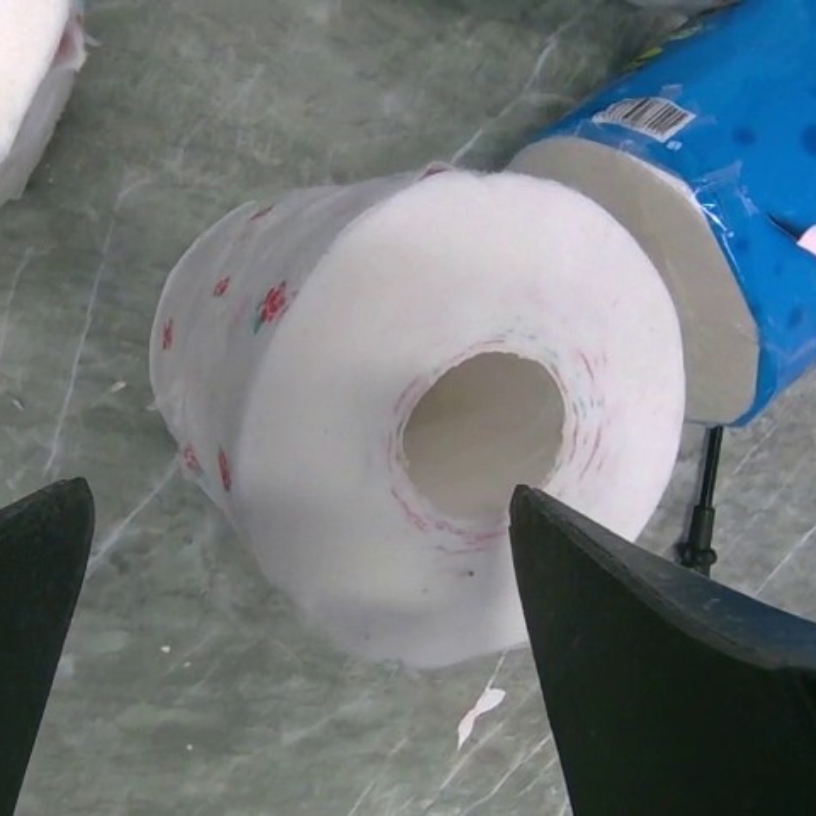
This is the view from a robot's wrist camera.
<question>My fingers vs the blue-wrapped paper roll at (782, 152): how far apart, left to right? Report lengths in millimetres. Digits only. Positive means right.</question>
<answer>+124</answer>
<question>My fingers vs the white paper towel roll at (417, 347): how far apart, left to right? Report lengths in millimetres. Digits only. Positive means right.</question>
<answer>+23</answer>
<question>How far off is the blue-wrapped paper roll at (782, 152) from whoever took this picture? Report lengths in millimetres. Digits only.</question>
<answer>189</answer>
<question>How far is the white paper towel roll at (417, 347) in front of your fingers, counting only the direction they point? Report lengths in millimetres. Digits only.</question>
<answer>20</answer>
